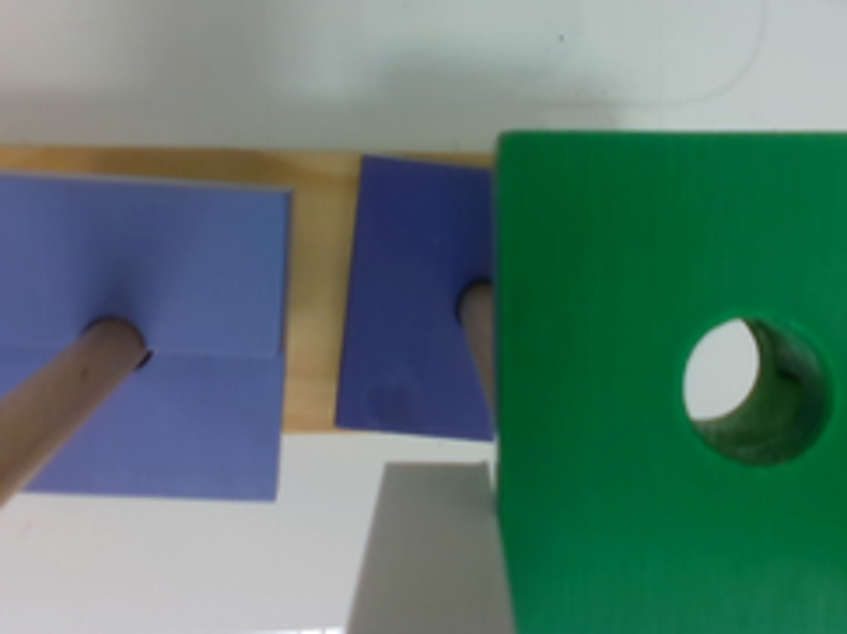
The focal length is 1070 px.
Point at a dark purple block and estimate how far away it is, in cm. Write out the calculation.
Position in the image: (425, 215)
Edges: (413, 434), (438, 165)
Size in pixels = √((438 - 413)² + (434 - 165)²) = 270 px
Real size ≈ 7.8 cm
Distance from the camera = focal length · real size / size in pixels = 1070 · 7.8 / 270 = 30.9 cm
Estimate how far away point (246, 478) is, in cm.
26.4
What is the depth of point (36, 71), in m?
0.325
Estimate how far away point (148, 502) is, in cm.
34.0
